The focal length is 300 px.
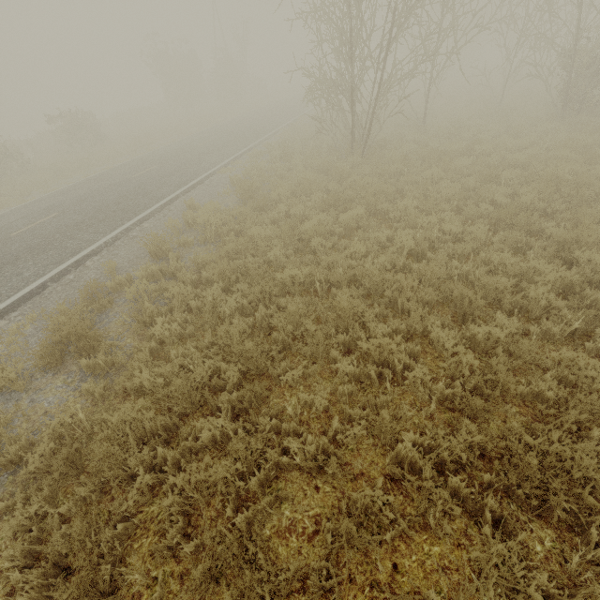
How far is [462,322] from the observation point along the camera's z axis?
200 inches

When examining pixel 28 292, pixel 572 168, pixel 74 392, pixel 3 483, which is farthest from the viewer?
pixel 572 168

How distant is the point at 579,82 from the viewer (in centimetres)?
1289

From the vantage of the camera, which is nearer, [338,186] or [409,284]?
[409,284]

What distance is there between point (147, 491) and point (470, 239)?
7.38m

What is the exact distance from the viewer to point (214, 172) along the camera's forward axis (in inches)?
535

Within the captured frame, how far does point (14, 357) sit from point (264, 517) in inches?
205

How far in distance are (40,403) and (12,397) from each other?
0.58 metres

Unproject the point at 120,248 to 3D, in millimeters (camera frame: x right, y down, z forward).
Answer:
(-5124, -1458, 8562)

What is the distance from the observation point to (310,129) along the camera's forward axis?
60.6 feet

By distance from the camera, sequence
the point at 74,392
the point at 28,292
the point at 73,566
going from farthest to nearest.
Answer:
1. the point at 28,292
2. the point at 74,392
3. the point at 73,566

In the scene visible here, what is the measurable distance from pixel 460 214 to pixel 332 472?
298 inches

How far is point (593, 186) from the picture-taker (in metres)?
7.78

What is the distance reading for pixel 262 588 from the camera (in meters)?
2.47

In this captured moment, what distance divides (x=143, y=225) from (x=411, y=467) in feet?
32.5

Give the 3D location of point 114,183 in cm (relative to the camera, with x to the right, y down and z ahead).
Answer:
(-827, -522, 1341)

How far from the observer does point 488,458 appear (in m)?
3.42

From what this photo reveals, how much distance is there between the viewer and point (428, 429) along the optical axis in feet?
12.2

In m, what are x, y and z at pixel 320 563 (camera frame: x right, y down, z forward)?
(0.18, 2.37, 2.69)

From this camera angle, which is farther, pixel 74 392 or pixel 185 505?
pixel 74 392

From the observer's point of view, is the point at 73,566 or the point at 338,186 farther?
the point at 338,186
